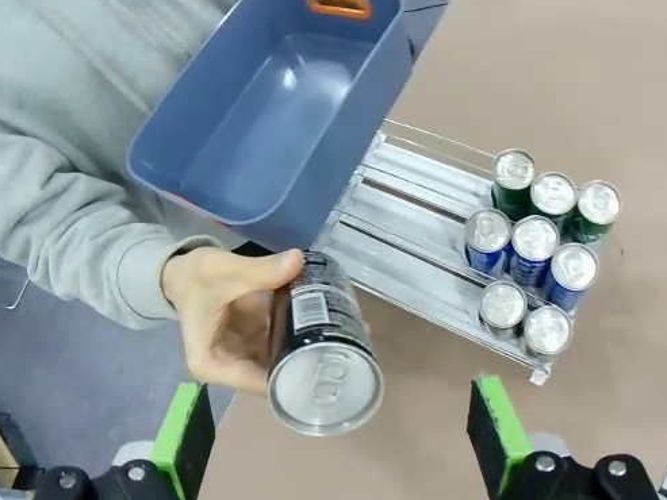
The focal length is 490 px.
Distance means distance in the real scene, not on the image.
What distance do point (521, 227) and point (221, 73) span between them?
37.7cm

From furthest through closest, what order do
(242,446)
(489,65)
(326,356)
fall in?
(489,65)
(242,446)
(326,356)

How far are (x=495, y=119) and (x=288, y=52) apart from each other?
0.337 metres

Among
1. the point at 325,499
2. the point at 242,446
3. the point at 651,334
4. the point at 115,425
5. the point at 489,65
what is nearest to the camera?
the point at 651,334

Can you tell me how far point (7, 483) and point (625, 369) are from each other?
2.255m

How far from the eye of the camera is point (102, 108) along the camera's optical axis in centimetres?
48.8

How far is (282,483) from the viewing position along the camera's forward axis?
642mm

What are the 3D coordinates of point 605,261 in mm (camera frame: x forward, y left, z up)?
(591, -369, -18)

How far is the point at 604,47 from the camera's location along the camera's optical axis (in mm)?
675

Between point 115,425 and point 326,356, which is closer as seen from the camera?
point 326,356

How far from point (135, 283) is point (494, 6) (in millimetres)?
754

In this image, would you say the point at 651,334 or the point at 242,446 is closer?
the point at 651,334

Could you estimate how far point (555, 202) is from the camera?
49.9cm

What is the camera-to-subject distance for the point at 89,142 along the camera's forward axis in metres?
0.497

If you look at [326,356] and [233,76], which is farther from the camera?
[233,76]

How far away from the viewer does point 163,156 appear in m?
0.501

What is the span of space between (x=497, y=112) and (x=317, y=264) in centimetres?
53.5

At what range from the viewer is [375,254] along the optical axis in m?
0.693

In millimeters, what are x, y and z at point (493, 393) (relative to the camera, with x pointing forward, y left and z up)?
(127, -44, -40)

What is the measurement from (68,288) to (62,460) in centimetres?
188.3

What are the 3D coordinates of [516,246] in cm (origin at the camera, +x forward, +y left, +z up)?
(49.9, -19.6, 0.3)

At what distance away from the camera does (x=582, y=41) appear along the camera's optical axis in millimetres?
690

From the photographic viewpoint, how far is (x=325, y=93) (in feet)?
1.745
